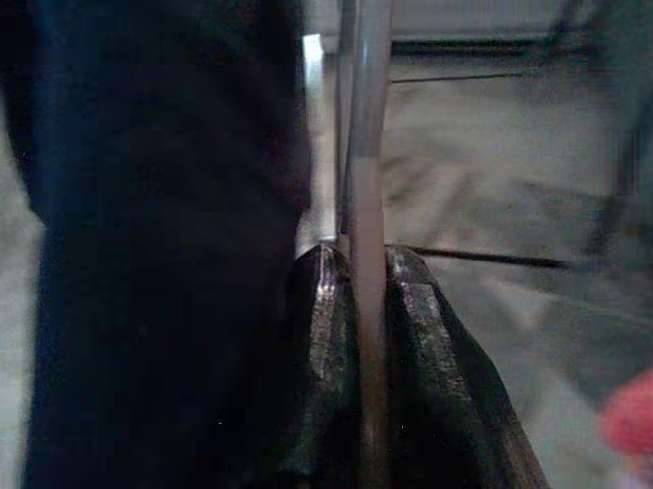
Query: Which of these two is further from the camera: pixel (x=457, y=208), pixel (x=305, y=258)?
A: pixel (x=457, y=208)
B: pixel (x=305, y=258)
Result: A: pixel (x=457, y=208)
Query: what is distance of pixel (x=496, y=380) to the camera
A: 3.7 cm
B: 6.1 cm
Result: B: 6.1 cm
Query: Please tell me the depth of pixel (x=374, y=294) as seen from the camera.
A: 7.5 cm
B: 11.8 cm
C: 18.4 cm
D: 4.8 cm
Result: A: 7.5 cm
Query: I need the actual distance from pixel (x=646, y=257) to pixel (x=305, y=258), not the on-screen one.
A: 16.0 cm
B: 54.7 cm
C: 29.5 cm
D: 101.2 cm
Result: D: 101.2 cm
Query: what is distance between pixel (x=496, y=380) and pixel (x=457, y=208)
A: 145.4 cm
B: 93.2 cm
Result: B: 93.2 cm
Query: How far does the camera sit from pixel (x=646, y=257)?
A: 56.7 cm
B: 84.6 cm
Result: B: 84.6 cm
